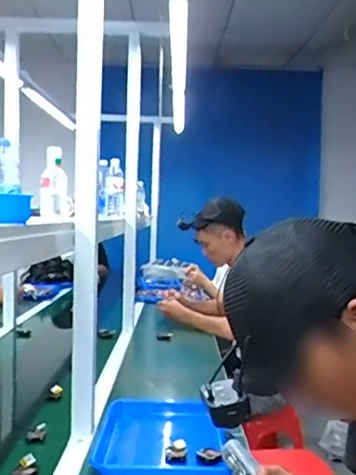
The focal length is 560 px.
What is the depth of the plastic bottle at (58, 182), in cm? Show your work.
Endpoints: (56, 146), (56, 217)
Real span ≈ 20.9 cm
Span in the image = 217 − 146 = 71 px
Depth = focal length × real span ÷ span in the image = 560 × 20.9 ÷ 71 = 164.8 cm
